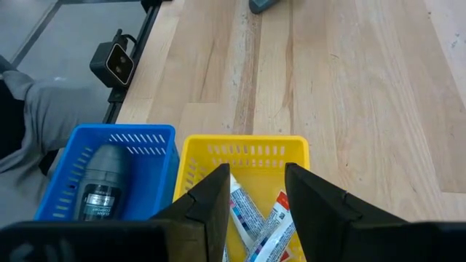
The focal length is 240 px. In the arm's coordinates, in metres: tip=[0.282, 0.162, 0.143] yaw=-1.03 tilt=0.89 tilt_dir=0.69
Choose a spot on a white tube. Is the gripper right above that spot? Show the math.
White tube: pixel (269, 247)
Spot straight below the gripper: (270, 216)
Error right in the image: about -0.002 m
Error up in the image: about -0.025 m
Image right, in the arm's axes = (cos(yaw), sin(yaw)) = (cos(-1.03), sin(-1.03)) = (0.515, -0.857)
Image up, in the arm's axes = (-sin(yaw), cos(yaw)) = (0.857, 0.515)
Move = error right * image right + error up * image up = -0.002 * (0.515, -0.857) + (-0.025) * (0.857, 0.515) = (-0.022, -0.011) m
Goal = tip + move = (0.282, 0.162) + (-0.022, -0.011) = (0.260, 0.151) m
Length of the move = sqrt((-0.022)^2 + (-0.011)^2) = 0.025 m
Lined up (within 0.02 m)? 0.025 >= 0.02, so no
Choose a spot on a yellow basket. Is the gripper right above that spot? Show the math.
Yellow basket: pixel (256, 155)
Spot straight below the gripper: (270, 216)
Error right in the image: about -0.009 m
Error up in the image: about 0.058 m
Image right, in the arm's axes = (cos(yaw), sin(yaw)) = (cos(-1.03), sin(-1.03)) = (0.515, -0.857)
Image up, in the arm's axes = (-sin(yaw), cos(yaw)) = (0.857, 0.515)
Move = error right * image right + error up * image up = -0.009 * (0.515, -0.857) + 0.058 * (0.857, 0.515) = (0.045, 0.038) m
Goal = tip + move = (0.282, 0.162) + (0.045, 0.038) = (0.327, 0.200) m
Length of the move = sqrt(0.045^2 + 0.038^2) = 0.059 m
Lined up (within 0.02 m)? 0.059 >= 0.02, so no
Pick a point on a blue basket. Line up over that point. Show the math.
Blue basket: pixel (148, 139)
Spot straight below the gripper: (270, 216)
Error right in the image: about -0.121 m
Error up in the image: about 0.078 m
Image right, in the arm's axes = (cos(yaw), sin(yaw)) = (cos(-1.03), sin(-1.03)) = (0.515, -0.857)
Image up, in the arm's axes = (-sin(yaw), cos(yaw)) = (0.857, 0.515)
Move = error right * image right + error up * image up = -0.121 * (0.515, -0.857) + 0.078 * (0.857, 0.515) = (0.005, 0.144) m
Goal = tip + move = (0.282, 0.162) + (0.005, 0.144) = (0.287, 0.306) m
Length of the move = sqrt(0.005^2 + 0.144^2) = 0.144 m
Lined up before the move (within 0.02 m)? 0.144 >= 0.02, so no
